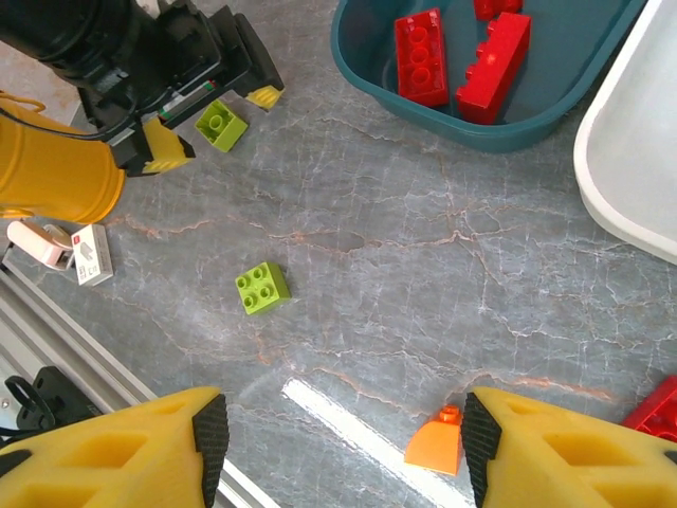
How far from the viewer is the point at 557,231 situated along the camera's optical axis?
10.39 inches

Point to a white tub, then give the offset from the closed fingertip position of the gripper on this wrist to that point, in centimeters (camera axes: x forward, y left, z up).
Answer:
(635,159), offset (15.7, -17.8, 9.1)

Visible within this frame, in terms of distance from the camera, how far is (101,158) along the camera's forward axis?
0.399 meters

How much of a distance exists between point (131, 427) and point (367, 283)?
0.243 meters

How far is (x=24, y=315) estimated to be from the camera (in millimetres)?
449

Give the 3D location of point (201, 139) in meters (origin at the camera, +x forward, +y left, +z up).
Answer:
(0.388, 0.133, 0.105)

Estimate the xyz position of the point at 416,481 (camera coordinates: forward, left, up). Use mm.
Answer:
(275, -49, -154)

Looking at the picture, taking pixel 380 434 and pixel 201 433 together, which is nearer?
pixel 201 433

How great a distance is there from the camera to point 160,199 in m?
0.397

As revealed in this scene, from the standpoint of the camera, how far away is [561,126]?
0.891 feet

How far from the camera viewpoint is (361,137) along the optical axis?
0.326 m

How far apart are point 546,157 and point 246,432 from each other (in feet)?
0.987

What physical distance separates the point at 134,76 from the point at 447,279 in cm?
23.0

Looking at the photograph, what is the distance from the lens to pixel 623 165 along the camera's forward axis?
252 millimetres

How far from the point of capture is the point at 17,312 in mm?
455

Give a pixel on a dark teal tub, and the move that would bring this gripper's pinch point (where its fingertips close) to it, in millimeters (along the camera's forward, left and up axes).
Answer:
[365,42], offset (209, -16, 188)

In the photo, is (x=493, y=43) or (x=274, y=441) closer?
(x=493, y=43)

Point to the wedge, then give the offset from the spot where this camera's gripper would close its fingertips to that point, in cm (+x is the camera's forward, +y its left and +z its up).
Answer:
[436,450], offset (15.0, -5.5, -8.3)

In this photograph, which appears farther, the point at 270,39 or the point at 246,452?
the point at 270,39

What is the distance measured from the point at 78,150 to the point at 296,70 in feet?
0.707
